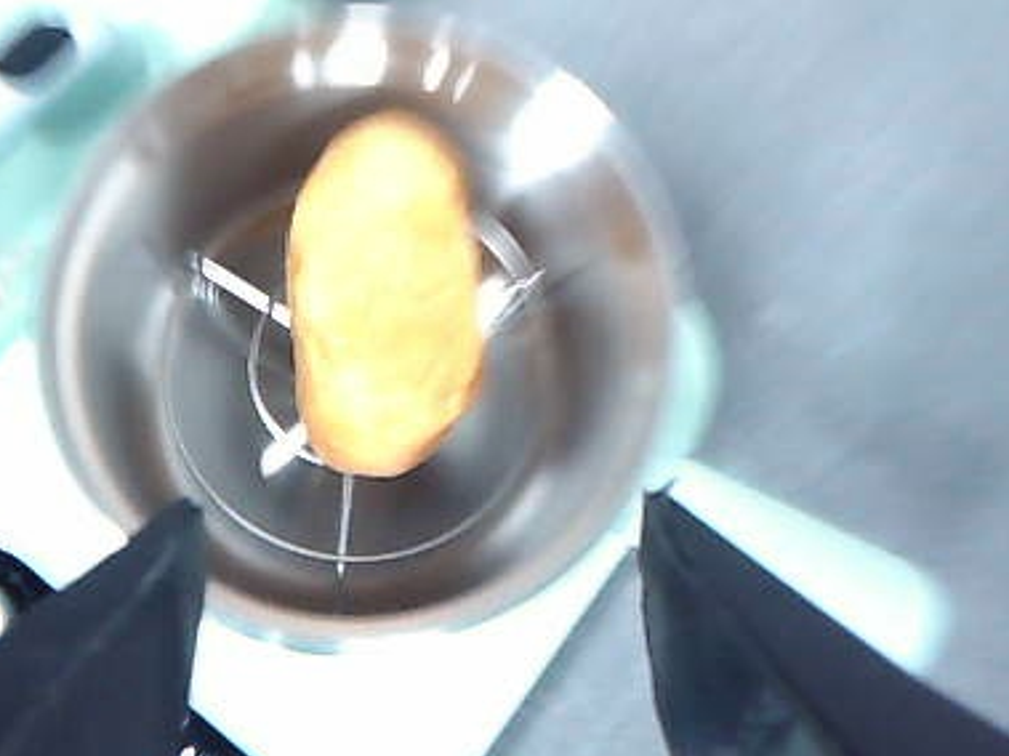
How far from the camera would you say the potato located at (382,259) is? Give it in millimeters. The potato located at (382,259) sits 293 millimeters from the camera.
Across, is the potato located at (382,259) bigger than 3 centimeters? Yes
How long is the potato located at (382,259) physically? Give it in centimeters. From one end to the other, the potato located at (382,259) is roughly 9.2 centimeters.
